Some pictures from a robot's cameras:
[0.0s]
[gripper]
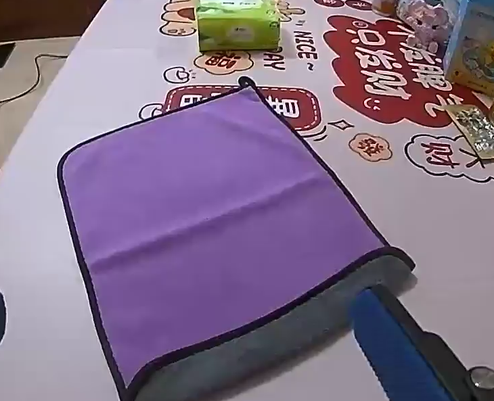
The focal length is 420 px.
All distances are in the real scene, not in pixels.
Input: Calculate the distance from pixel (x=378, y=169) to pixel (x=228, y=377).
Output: 30.7 centimetres.
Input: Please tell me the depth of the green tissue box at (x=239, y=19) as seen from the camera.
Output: 60.6 centimetres.
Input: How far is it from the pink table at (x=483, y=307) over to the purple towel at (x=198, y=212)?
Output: 32.5 centimetres.
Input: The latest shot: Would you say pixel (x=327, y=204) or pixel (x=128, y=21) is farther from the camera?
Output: Pixel (x=128, y=21).
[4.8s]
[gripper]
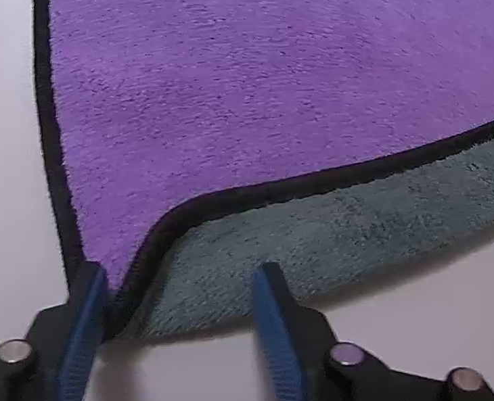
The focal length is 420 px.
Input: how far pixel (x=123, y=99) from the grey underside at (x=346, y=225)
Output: 8.9 centimetres.
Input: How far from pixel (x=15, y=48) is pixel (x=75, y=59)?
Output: 2.8 centimetres.
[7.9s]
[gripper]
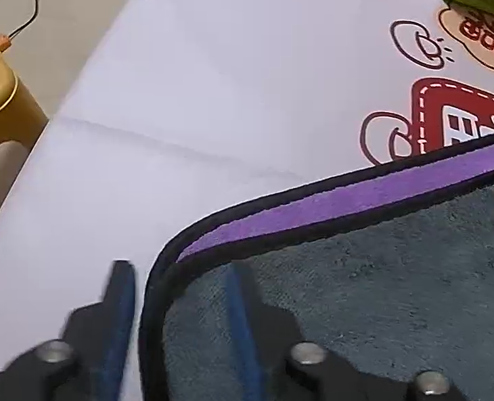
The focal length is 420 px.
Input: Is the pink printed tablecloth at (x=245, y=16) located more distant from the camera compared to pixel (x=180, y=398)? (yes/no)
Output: Yes.
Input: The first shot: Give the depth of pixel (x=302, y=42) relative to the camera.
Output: 68.2 centimetres.
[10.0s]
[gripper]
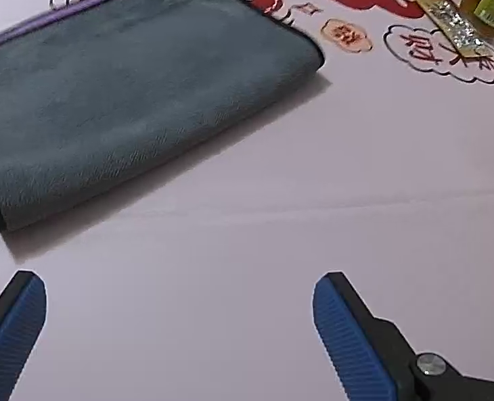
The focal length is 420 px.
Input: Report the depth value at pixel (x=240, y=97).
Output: 31.5 centimetres.
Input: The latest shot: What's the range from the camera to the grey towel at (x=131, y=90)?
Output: 30.1 centimetres.
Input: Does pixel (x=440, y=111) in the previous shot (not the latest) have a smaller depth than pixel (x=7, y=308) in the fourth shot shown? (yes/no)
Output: No.
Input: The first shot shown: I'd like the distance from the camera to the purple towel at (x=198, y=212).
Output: 43.4 centimetres.
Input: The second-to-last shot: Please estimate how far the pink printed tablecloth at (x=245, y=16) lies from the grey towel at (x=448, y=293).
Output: 19.8 centimetres.
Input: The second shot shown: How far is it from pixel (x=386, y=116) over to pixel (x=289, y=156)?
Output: 4.6 centimetres.
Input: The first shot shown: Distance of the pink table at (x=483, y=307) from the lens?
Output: 38.1 centimetres.
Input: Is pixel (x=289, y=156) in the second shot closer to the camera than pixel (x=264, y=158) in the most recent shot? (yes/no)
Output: Yes.
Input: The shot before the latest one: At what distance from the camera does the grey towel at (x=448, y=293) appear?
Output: 17.4 centimetres.
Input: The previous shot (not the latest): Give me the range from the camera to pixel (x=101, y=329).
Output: 8.9 centimetres.
